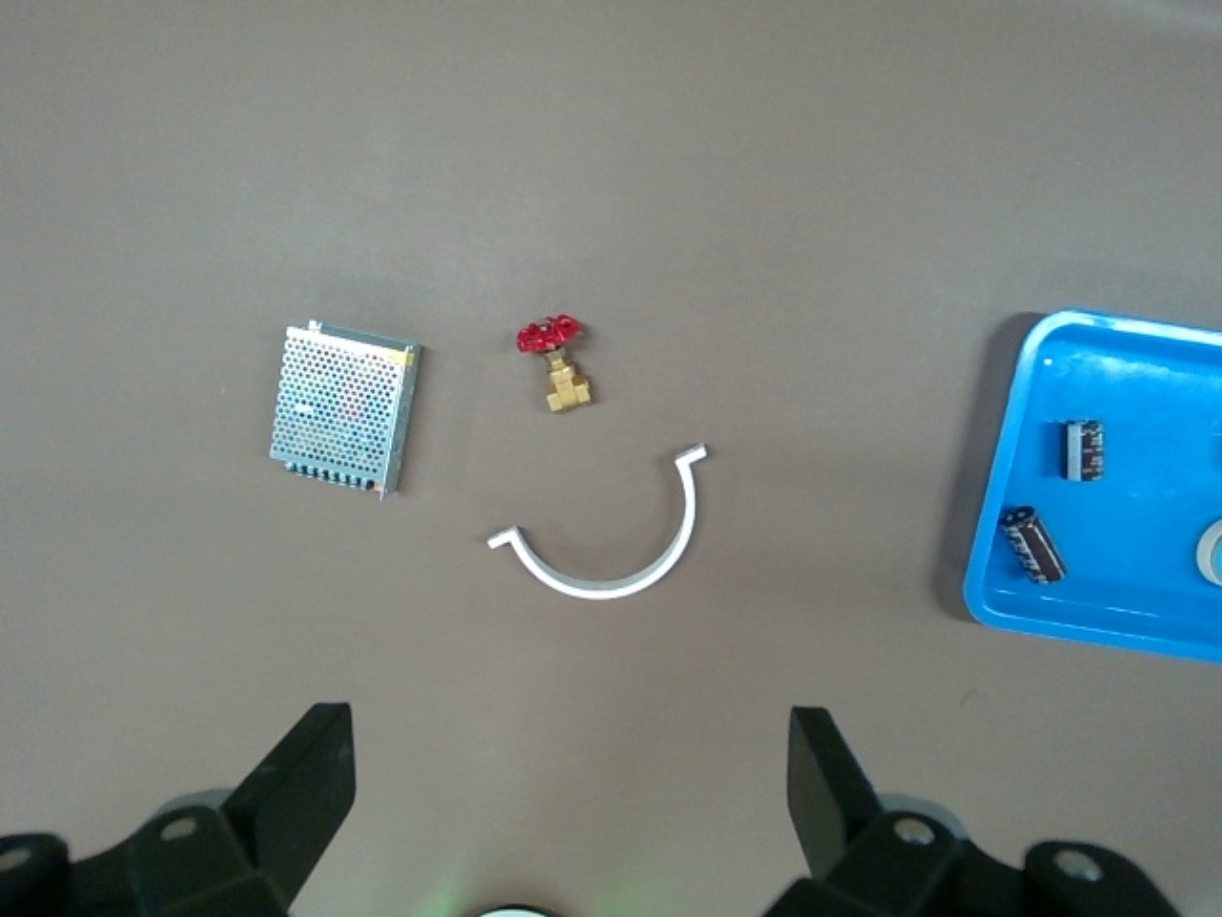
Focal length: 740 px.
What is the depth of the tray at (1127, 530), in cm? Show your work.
Actual size ≈ 26.2 cm
Opposite edges: (1089, 640), (1138, 319)
Size in pixels = sqrt((1138 - 1089)^2 + (640 - 319)^2) = 325 px
Distance from the camera = focal length * actual size / size in pixels = 740 * 26.2 / 325 = 59.7 cm
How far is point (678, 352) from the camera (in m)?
0.617
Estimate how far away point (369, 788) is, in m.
0.696
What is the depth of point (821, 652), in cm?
65.5
